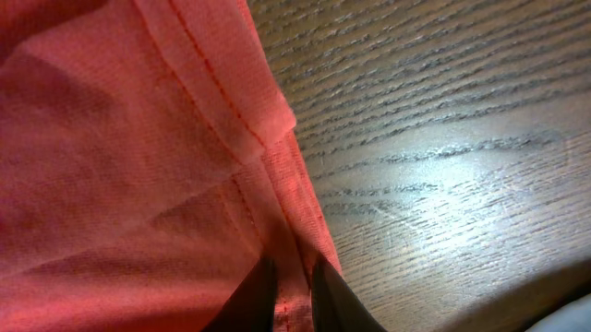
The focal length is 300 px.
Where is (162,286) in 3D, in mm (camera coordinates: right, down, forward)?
(-40, 37, 92)

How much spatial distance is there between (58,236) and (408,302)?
0.114 metres

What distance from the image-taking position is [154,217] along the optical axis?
3.26 inches

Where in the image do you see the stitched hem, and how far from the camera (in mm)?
(278, 185), 83 mm

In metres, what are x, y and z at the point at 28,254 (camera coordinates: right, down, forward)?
(-0.072, 0.025, 0.081)

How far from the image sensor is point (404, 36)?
7.4 centimetres

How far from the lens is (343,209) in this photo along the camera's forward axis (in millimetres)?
92

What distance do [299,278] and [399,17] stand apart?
0.078m

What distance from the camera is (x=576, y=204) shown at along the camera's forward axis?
0.097 meters

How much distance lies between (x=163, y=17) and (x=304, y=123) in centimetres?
4.1

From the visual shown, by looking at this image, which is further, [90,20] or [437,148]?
[437,148]

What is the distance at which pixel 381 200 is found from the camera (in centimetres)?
9.1

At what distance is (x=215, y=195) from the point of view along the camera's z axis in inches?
3.23

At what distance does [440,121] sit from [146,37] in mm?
77

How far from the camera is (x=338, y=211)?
92 millimetres

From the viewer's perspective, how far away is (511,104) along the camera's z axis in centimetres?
8.3

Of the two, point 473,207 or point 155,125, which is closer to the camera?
point 155,125
